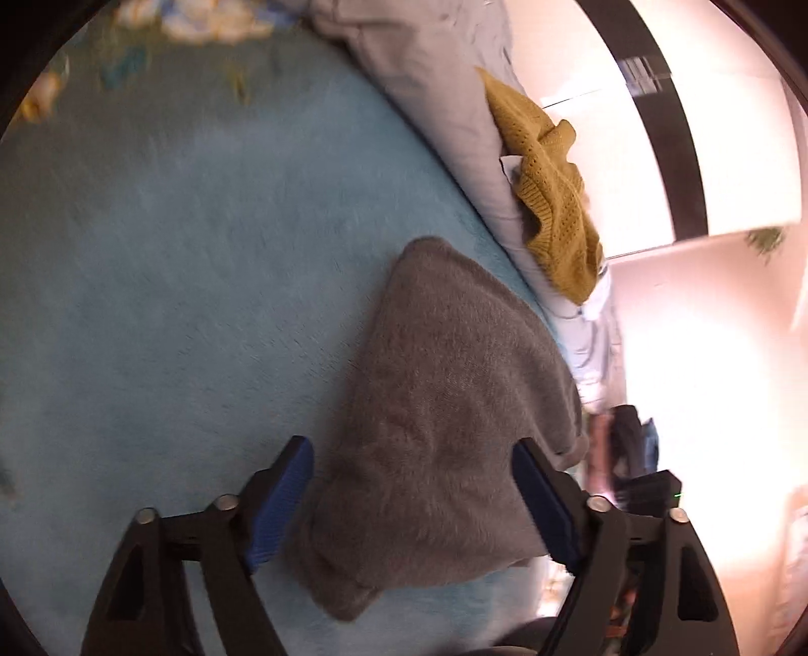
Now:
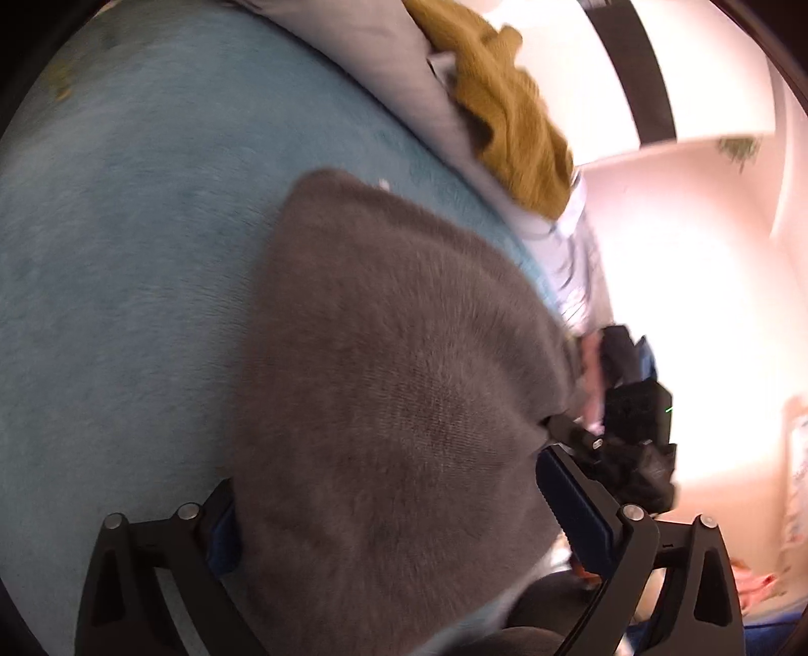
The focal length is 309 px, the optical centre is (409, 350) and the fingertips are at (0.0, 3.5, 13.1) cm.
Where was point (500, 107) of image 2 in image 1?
[549, 203]
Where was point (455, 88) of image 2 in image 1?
[517, 184]
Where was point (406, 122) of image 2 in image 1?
[477, 208]
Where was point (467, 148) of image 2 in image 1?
[520, 236]
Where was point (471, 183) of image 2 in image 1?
[519, 265]
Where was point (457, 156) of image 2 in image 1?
[511, 242]
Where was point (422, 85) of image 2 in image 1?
[494, 180]
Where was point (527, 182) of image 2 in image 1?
[562, 270]
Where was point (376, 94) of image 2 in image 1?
[459, 181]
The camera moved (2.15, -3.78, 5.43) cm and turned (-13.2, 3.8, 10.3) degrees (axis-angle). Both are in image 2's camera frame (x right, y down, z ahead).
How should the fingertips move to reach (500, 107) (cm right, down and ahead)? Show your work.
Match in image 1: (549, 203)
Lens distortion: too large to triangulate
Depth ≈ 18.3 cm
Right of the camera ≈ 7.4 cm
Down from the camera ≈ -19.6 cm
From the fingertips = (right, down, depth) − fingertips = (7.4, -19.6, 18.3) − (0.0, 3.5, 13.1) = (7.4, -23.1, 5.2) cm
Would closing now pinch that exact spot? no
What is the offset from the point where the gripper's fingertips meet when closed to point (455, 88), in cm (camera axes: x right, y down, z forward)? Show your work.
Match in image 1: (517, 184)
Lens distortion: too large to triangulate
Depth ≈ 17.4 cm
Right of the camera ≈ 3.6 cm
Down from the camera ≈ -20.6 cm
From the fingertips = (right, down, depth) − fingertips = (3.6, -20.6, 17.4) − (0.0, 3.5, 13.1) = (3.6, -24.1, 4.3) cm
Would closing now pinch that exact spot? no
